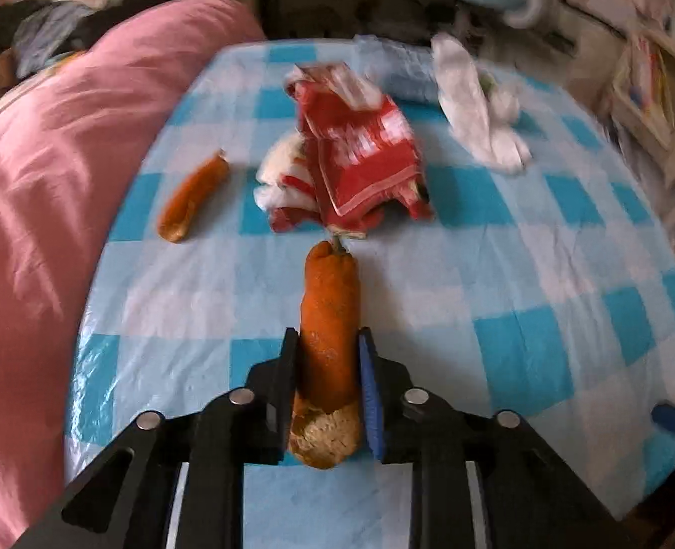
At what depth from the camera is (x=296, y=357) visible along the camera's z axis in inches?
4.36

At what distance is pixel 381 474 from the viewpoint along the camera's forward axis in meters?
0.103

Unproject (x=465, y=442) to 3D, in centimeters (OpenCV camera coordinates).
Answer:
(3.4, 4.4, 6.8)

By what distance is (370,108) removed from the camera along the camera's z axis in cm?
18.1

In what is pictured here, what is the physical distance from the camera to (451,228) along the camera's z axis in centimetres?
16.9

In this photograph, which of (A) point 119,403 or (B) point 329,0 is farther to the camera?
(B) point 329,0

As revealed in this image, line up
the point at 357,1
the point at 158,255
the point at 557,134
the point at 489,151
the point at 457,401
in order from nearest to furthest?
the point at 457,401, the point at 158,255, the point at 489,151, the point at 557,134, the point at 357,1

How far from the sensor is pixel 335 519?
0.092m

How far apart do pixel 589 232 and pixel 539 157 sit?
8.2cm

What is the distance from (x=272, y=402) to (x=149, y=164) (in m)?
0.187

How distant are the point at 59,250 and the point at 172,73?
22.5 centimetres

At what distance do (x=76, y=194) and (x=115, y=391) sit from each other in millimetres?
126

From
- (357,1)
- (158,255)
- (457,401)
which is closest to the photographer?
(457,401)

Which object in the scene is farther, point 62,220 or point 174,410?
point 62,220

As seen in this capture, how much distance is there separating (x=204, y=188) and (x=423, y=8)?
1524mm

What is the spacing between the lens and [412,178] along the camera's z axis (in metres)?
0.157

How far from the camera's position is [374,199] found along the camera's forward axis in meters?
0.160

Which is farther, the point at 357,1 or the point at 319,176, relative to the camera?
the point at 357,1

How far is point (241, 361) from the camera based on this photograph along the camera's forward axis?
12.3 cm

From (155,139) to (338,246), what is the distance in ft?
0.577

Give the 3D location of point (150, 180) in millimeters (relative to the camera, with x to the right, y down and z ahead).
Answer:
(-122, -61, 169)

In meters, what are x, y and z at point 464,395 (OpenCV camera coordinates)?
(0.057, 0.054, 0.122)

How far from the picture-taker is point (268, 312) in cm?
13.5
